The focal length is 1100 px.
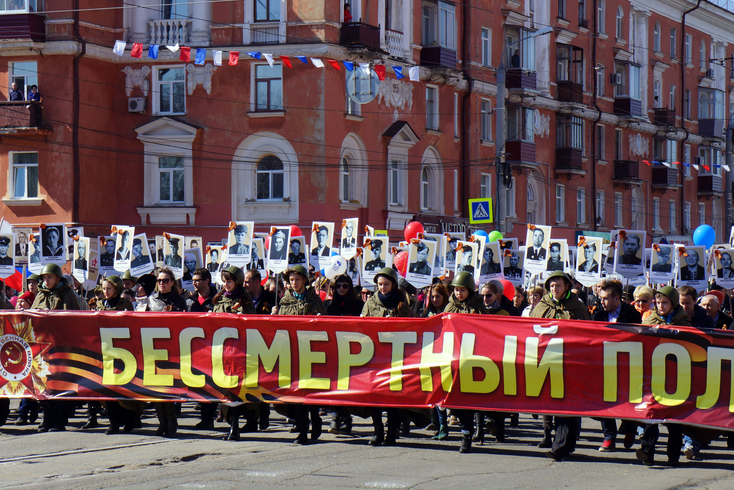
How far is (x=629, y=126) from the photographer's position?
165 ft

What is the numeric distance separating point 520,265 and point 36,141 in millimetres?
18607

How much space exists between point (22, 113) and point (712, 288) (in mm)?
21662

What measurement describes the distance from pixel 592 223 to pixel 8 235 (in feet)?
107

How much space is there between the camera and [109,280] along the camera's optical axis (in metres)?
12.7

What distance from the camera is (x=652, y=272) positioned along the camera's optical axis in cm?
1997

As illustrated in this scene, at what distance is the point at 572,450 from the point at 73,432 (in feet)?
18.3

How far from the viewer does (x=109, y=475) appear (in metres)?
9.42

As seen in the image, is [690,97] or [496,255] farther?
[690,97]

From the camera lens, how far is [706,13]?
5651 cm

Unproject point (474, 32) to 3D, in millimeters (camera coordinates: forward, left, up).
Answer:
(39793, -3884, 7660)

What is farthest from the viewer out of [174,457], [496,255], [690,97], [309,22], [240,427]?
[690,97]

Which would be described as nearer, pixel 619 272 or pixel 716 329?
pixel 716 329

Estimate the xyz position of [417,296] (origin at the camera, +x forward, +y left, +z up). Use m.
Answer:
(18.17, -0.84, -0.85)

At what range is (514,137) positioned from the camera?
42.2m

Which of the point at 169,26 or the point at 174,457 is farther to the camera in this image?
the point at 169,26

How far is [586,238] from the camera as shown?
19.3 m

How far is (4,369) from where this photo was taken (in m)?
12.6

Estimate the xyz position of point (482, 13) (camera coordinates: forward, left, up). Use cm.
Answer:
(4032, -425, 847)

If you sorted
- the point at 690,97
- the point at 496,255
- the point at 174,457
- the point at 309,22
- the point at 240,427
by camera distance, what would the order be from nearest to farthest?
1. the point at 174,457
2. the point at 240,427
3. the point at 496,255
4. the point at 309,22
5. the point at 690,97

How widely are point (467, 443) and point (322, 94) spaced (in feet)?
76.4

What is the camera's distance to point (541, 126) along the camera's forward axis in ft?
144

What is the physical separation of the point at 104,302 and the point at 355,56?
21668mm
